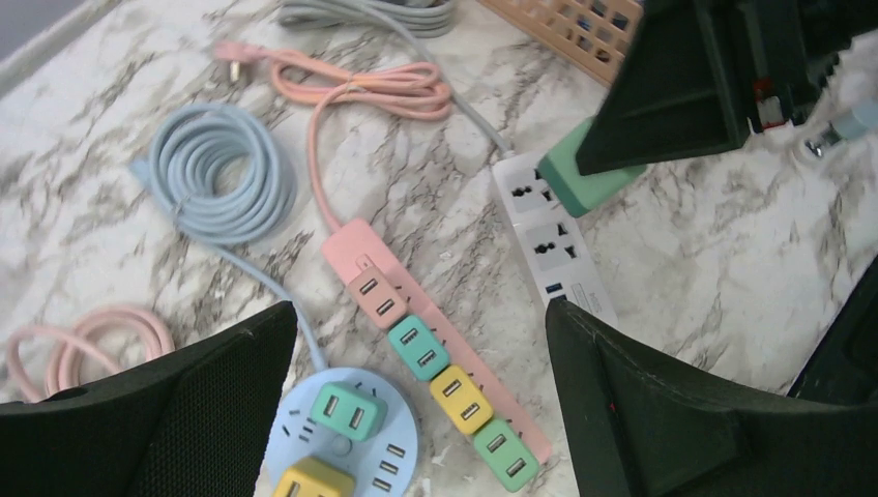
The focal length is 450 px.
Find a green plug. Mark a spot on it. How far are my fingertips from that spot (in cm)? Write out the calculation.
Where the fingertips would meet: pixel (421, 310), depth ~ 14.9 cm
Green plug: pixel (349, 409), depth ~ 27.8 cm
Forward = object depth - fingertip depth = 27.8 - 14.9 = 12.9 cm
Right of the fingertips ~ -5.1 cm
Down from the fingertips ~ 7.8 cm
Straight-line distance = sqrt(forward**2 + right**2 + down**2) = sqrt(12.9**2 + (-5.1)**2 + 7.8**2) = 15.9 cm
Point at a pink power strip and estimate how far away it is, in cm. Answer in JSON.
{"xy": [355, 249], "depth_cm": 35.3}
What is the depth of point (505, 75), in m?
0.423
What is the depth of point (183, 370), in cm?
8.6
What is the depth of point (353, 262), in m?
0.350
